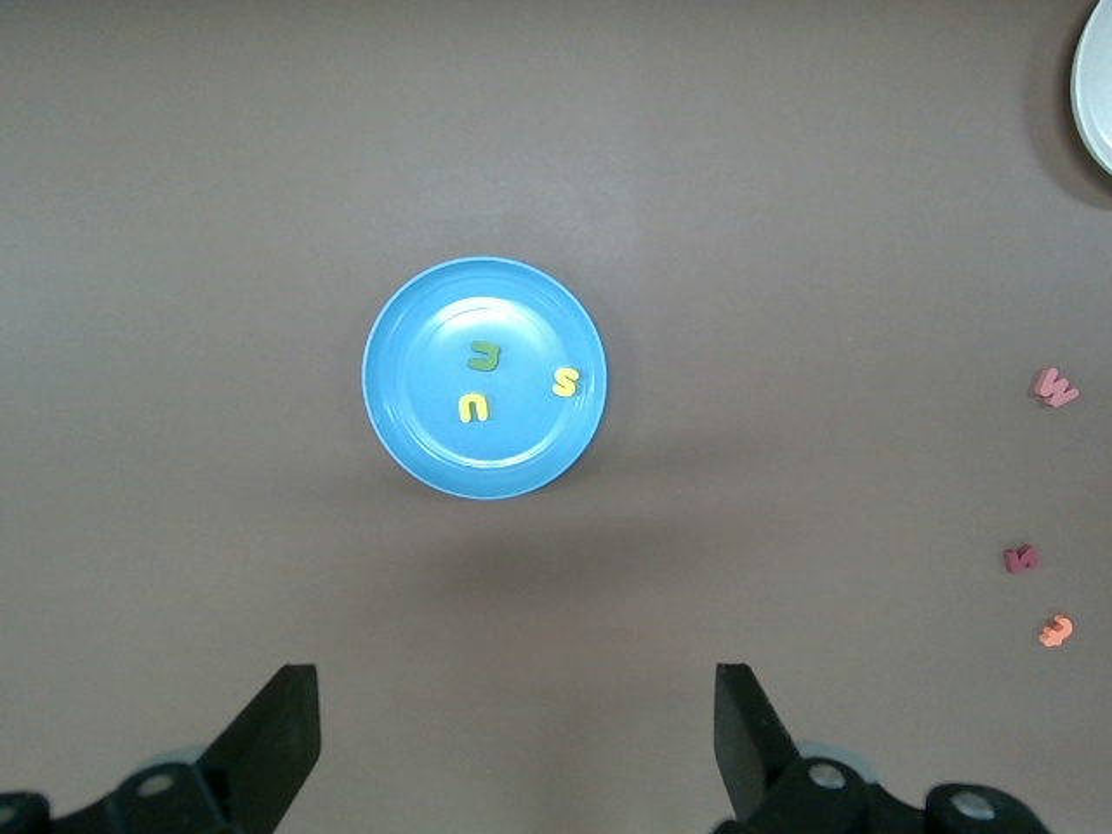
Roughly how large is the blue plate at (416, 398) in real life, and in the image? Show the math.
Real size ≈ 19.9 cm
Edges: (362, 378), (607, 378)
Size in the image = 607 − 362 = 245 px
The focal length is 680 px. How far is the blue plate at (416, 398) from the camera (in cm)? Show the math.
Distance from the camera = focal length × real size / size in the image = 680 × 19.9 / 245 = 55.2 cm
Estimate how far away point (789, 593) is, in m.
0.61
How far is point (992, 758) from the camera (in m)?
0.64
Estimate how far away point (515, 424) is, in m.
0.57
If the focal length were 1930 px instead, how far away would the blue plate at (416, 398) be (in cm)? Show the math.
Distance from the camera = focal length × real size / size in the image = 1930 × 19.9 / 245 = 156.8 cm
